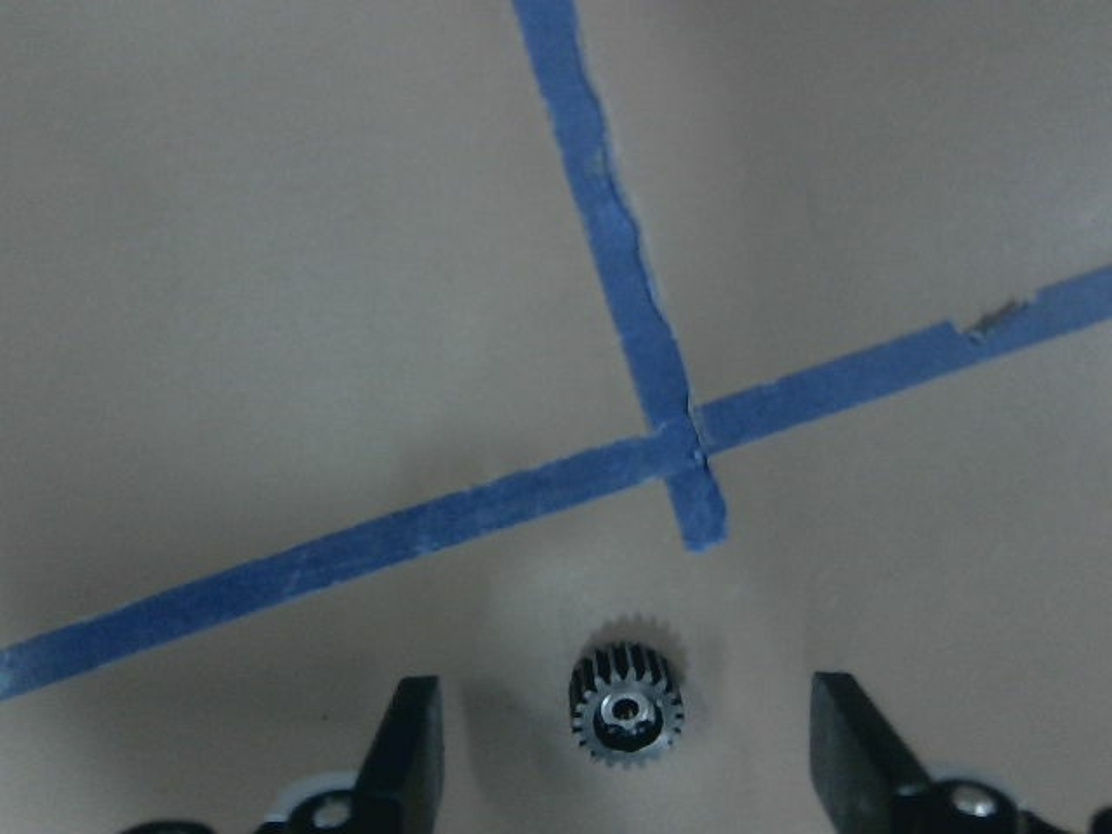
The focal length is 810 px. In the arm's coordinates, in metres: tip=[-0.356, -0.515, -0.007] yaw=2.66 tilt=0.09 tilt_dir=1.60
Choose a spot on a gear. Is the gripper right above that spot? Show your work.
Gear: pixel (628, 704)
Spot straight below the gripper: (623, 709)
Offset right in the picture ≈ 0.002 m
Offset up in the picture ≈ 0.001 m
Picture right, in the arm's axes = (cos(yaw), sin(yaw)) = (cos(2.66), sin(2.66)) = (-0.886, 0.463)
Picture up, in the arm's axes = (-sin(yaw), cos(yaw)) = (-0.463, -0.886)
Move = offset right * picture right + offset up * picture up = 0.002 * (-0.886, 0.463) + 0.001 * (-0.463, -0.886) = (-0.002, 0.000) m
Target = tip + move = (-0.356, -0.515) + (-0.002, 0.000) = (-0.358, -0.515) m
Distance to move = sqrt((-0.002)^2 + 0.000^2) = 0.002 m
Lined up (within 0.02 m)? 0.002 < 0.02, so yes
